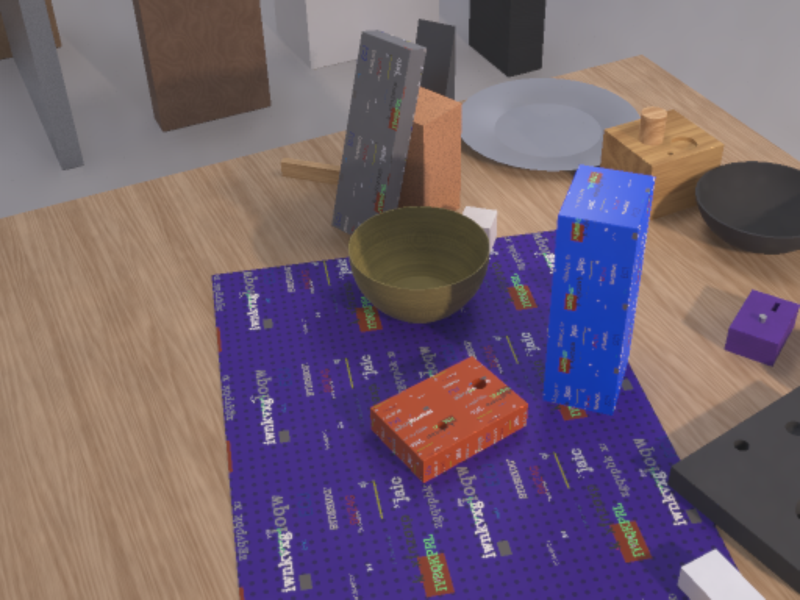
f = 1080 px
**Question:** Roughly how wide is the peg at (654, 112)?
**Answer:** 3 cm

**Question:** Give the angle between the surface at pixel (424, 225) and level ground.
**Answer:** 78°

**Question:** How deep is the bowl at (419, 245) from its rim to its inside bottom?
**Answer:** 7 cm

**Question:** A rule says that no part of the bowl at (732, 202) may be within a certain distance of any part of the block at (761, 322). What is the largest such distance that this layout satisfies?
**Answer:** 7 cm

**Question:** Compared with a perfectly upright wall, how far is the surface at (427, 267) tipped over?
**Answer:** 45°

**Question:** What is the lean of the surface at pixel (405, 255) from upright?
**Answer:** 36°

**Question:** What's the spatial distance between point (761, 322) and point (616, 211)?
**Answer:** 27 cm

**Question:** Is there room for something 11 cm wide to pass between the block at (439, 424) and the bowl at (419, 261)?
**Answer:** No

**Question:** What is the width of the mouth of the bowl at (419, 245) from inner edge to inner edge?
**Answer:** 15 cm

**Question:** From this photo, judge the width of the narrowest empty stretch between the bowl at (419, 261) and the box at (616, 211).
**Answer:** 9 cm

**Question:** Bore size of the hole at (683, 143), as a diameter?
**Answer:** 3 cm

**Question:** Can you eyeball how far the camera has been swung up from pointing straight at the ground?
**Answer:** 51°

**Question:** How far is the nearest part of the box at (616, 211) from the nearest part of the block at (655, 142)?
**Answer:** 25 cm

